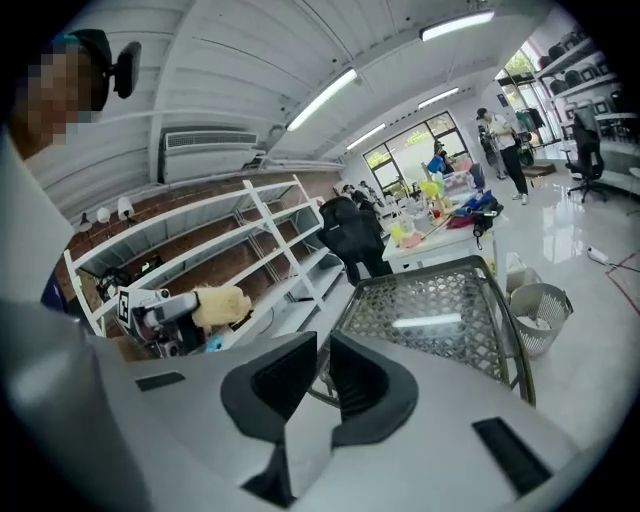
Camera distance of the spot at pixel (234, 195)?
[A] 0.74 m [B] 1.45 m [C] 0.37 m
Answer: [B] 1.45 m
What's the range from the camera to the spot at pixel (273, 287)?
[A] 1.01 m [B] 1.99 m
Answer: [B] 1.99 m
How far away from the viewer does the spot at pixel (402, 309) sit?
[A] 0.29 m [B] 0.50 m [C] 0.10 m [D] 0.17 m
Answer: [B] 0.50 m
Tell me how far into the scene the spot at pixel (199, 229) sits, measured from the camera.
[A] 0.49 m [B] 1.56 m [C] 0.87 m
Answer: [B] 1.56 m
